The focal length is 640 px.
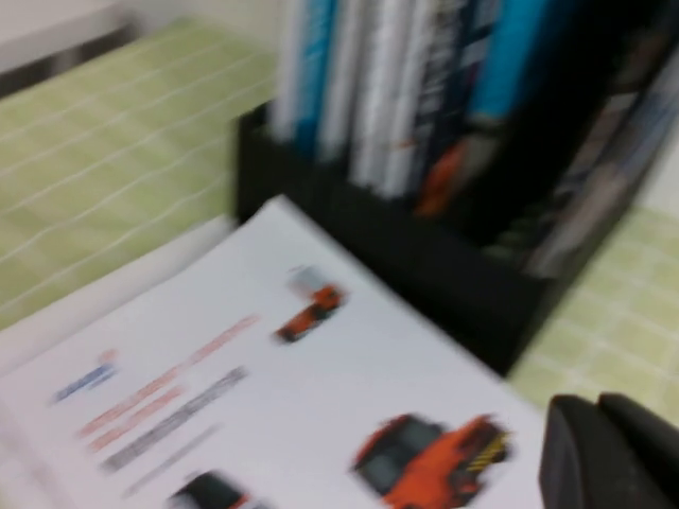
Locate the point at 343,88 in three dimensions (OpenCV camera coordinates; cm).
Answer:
(0.8, -11.4, 42.3)

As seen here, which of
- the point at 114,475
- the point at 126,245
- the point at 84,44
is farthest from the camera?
the point at 84,44

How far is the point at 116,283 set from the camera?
0.441 meters

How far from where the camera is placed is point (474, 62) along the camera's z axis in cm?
37.9

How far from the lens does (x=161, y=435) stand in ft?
1.156

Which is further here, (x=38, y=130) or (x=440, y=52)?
(x=38, y=130)

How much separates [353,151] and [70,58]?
1.883ft

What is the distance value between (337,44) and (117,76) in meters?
0.334

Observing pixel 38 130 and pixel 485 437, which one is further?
pixel 38 130

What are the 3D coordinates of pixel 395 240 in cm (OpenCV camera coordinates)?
(4.1, -1.4, 40.8)

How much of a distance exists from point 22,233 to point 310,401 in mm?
266

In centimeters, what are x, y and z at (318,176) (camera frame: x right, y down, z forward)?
(-0.8, -5.8, 43.4)

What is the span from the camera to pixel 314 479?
1.107 ft

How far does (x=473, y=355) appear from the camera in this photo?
402 millimetres

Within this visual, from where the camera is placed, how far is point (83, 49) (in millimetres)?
857

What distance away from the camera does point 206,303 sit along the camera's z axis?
1.378ft

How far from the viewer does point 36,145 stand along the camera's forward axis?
0.563 meters

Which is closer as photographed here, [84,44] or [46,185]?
[46,185]

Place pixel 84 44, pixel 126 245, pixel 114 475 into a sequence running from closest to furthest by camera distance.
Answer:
pixel 114 475
pixel 126 245
pixel 84 44

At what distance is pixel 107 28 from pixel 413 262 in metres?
0.646

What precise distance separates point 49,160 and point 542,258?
0.415 meters

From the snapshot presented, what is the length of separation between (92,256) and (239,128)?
5.62 inches

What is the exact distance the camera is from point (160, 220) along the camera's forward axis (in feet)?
1.664
